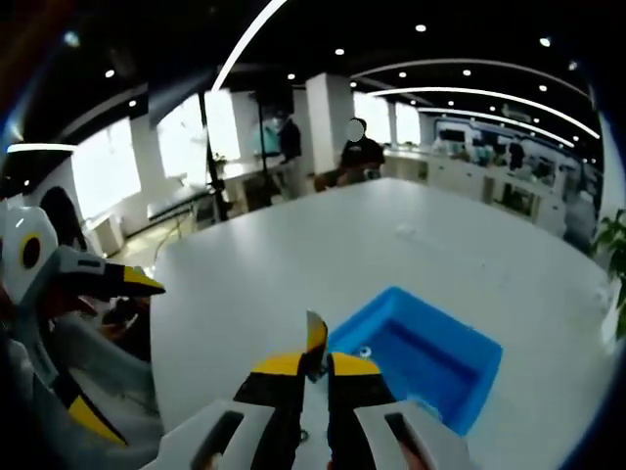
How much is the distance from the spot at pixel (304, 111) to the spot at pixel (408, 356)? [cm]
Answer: 477.4 centimeters
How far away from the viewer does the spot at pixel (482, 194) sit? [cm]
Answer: 173.9 centimeters
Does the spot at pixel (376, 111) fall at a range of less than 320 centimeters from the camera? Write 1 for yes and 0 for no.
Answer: 0
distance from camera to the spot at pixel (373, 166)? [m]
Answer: 2.086 meters
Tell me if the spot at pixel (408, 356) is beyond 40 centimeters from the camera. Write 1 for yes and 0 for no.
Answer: 0
